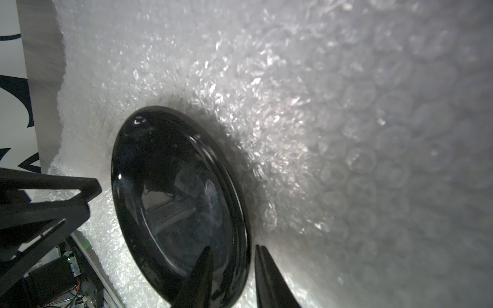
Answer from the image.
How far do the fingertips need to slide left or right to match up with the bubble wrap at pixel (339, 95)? right 4.3 centimeters
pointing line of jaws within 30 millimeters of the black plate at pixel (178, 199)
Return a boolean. false
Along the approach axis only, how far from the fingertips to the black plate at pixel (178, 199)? around 4.7 centimeters
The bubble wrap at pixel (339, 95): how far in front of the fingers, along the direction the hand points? around 1.8 centimeters
